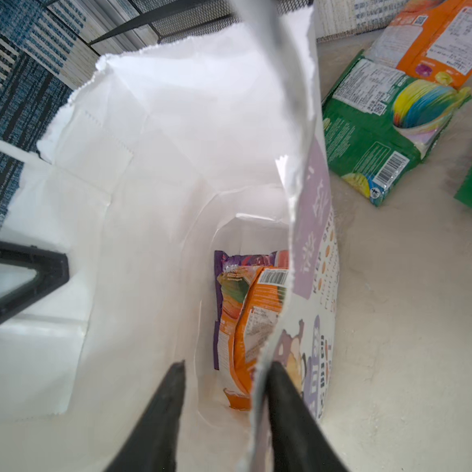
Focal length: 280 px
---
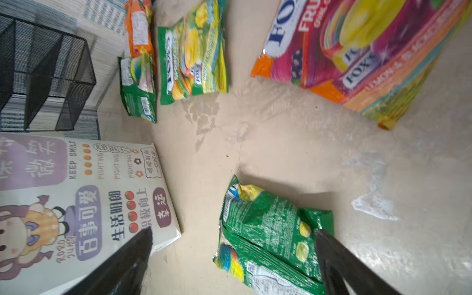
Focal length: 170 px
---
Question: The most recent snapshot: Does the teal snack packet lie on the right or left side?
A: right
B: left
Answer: B

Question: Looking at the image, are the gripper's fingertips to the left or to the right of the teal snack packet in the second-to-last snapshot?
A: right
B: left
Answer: B

